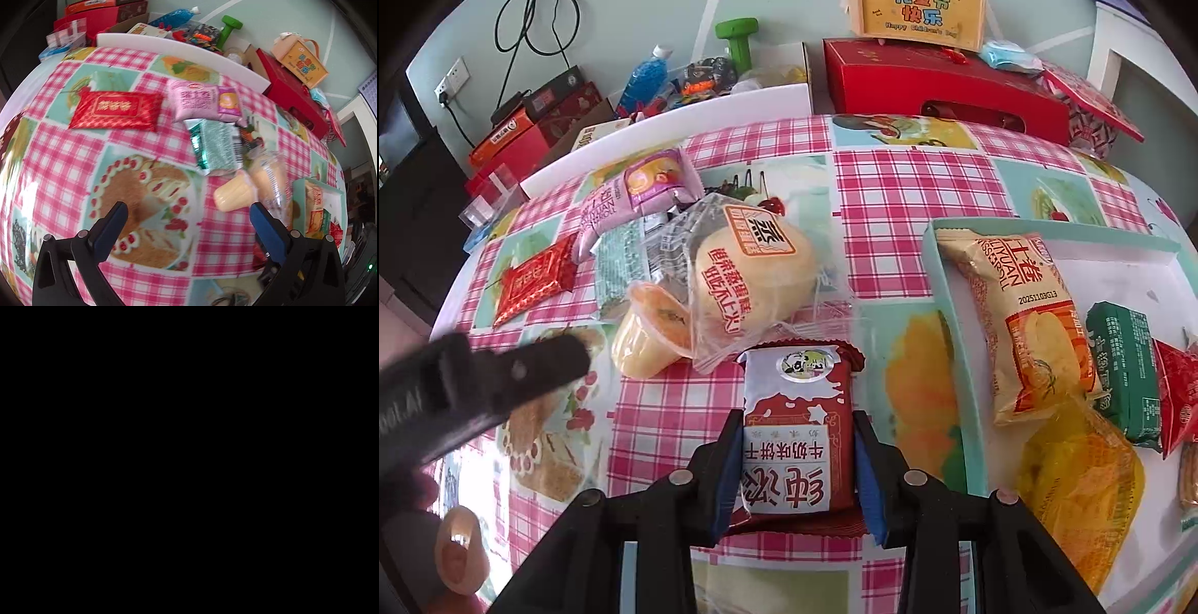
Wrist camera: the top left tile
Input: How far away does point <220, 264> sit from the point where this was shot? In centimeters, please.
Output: Around 13.4 centimeters
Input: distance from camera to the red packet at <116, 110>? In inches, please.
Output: Around 5.8 inches
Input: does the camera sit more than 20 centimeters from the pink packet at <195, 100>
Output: No
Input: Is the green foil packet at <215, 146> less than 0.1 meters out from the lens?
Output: No
